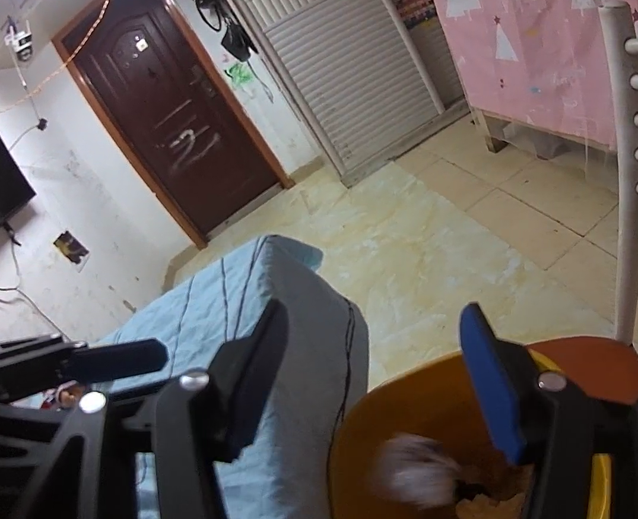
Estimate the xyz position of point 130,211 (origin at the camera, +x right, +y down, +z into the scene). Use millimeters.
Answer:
(-1459, -327, 2532)

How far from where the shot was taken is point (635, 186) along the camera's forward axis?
25.0 cm

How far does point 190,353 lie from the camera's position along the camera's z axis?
322 mm

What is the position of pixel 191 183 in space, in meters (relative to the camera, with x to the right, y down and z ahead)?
(-0.964, -0.546, 2.587)

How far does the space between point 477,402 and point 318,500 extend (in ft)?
0.639

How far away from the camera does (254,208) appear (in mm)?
2753

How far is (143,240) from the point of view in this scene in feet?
8.540

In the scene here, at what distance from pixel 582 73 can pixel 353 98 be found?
1.307 m

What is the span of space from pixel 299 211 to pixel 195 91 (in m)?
1.150

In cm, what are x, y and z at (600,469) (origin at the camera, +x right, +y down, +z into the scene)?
(17.7, 14.9, 15.9)

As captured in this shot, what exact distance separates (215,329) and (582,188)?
4.508ft

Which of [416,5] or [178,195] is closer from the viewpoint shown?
[416,5]

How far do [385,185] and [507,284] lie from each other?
40.69 inches

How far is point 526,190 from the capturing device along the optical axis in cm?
128.4

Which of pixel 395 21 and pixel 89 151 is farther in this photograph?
pixel 89 151

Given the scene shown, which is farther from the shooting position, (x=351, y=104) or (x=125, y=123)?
(x=125, y=123)

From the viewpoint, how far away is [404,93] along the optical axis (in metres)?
1.923

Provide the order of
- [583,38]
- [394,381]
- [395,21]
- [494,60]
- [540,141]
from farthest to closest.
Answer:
[395,21] → [540,141] → [494,60] → [583,38] → [394,381]

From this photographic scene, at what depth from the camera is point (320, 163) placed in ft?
8.712

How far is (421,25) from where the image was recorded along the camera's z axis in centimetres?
175.8

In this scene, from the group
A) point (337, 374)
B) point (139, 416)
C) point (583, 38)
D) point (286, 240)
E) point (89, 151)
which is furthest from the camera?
point (89, 151)

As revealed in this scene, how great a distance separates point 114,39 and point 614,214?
3.042m

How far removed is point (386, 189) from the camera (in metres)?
1.899
